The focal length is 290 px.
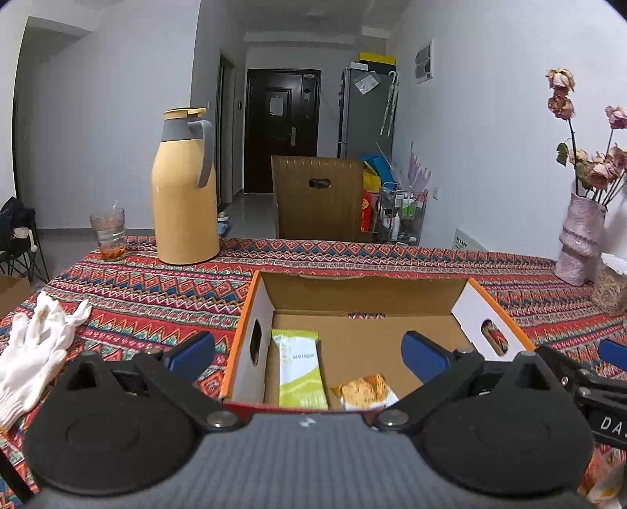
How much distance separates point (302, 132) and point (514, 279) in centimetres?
452.5

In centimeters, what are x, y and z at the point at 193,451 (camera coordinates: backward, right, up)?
(-4.6, -2.3, -3.8)

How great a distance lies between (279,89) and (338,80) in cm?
97.8

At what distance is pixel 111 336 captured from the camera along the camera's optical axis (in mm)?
338

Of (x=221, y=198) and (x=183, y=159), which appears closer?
(x=183, y=159)

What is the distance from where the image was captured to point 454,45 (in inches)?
52.83

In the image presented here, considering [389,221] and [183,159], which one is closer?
[183,159]

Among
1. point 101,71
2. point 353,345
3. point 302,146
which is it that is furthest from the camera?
point 302,146

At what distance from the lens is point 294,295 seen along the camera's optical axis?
420mm

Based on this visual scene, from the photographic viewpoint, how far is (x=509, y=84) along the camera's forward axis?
0.927 meters

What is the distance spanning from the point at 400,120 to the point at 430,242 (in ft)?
4.698

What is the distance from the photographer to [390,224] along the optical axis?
2.129m

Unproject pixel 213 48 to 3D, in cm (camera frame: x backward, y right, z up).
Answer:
(-248.7, -106.2, 235.8)

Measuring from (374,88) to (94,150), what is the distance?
305.4 cm

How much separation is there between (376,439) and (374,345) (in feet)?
1.119

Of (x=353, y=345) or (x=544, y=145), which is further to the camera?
(x=544, y=145)

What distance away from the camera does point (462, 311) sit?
0.412m

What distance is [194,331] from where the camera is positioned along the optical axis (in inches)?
14.74

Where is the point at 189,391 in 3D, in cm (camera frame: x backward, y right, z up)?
(-6.9, -3.2, -3.5)

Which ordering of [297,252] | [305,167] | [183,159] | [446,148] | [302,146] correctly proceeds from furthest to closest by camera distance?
[302,146] → [446,148] → [305,167] → [297,252] → [183,159]

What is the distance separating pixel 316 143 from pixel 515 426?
4.954 metres

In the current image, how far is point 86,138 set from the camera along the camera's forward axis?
2274 mm

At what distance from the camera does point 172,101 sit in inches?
88.24
